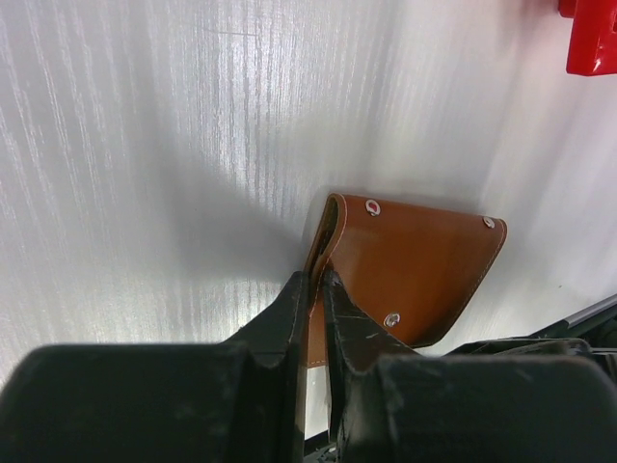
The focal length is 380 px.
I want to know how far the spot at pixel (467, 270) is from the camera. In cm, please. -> 18.0 centimetres.
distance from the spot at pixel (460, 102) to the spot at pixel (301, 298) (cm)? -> 10.1 centimetres.
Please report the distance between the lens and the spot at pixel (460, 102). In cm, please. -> 14.8 centimetres.
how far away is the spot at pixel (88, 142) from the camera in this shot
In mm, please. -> 92 millimetres.
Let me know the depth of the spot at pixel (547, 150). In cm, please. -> 19.7 centimetres.
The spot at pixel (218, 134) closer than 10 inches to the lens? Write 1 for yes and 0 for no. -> 1
